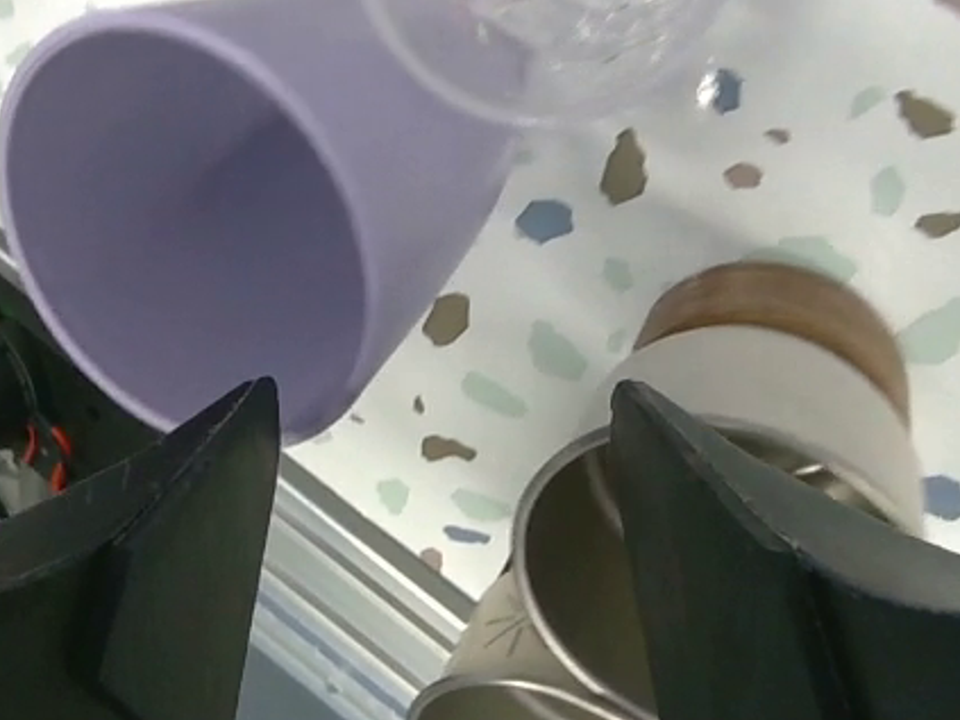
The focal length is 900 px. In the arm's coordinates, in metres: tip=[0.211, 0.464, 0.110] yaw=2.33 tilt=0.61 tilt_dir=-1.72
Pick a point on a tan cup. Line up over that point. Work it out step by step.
Tan cup: at (820, 412)
Going straight down, the gripper lands at: (596, 226)
Gap right in the picture ~ 0.059 m
Gap up in the picture ~ -0.006 m
Picture right, in the arm's axes = (cos(yaw), sin(yaw)) = (cos(2.33), sin(2.33)) = (-0.688, 0.725)
Picture up, in the arm's axes = (-sin(yaw), cos(yaw)) = (-0.725, -0.688)
Move = gap right * picture right + gap up * picture up = 0.059 * (-0.688, 0.725) + (-0.006) * (-0.725, -0.688) = (-0.036, 0.047) m
New position = tip + move = (0.211, 0.464) + (-0.036, 0.047) = (0.175, 0.511) m
Length of the move = sqrt((-0.036)**2 + 0.047**2) = 0.059 m
Already lined up (within 0.02 m)? 0.059 >= 0.02, so no
